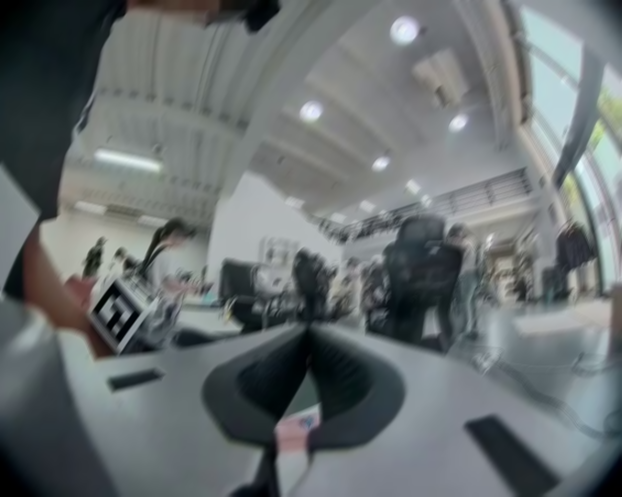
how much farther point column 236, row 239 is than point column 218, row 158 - 1.02 m.
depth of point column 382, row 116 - 4.16 m.
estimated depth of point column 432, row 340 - 0.77 m.
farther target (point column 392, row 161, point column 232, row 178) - Point column 392, row 161.
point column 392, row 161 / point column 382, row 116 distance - 2.28 m.
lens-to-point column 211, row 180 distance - 2.86 m.
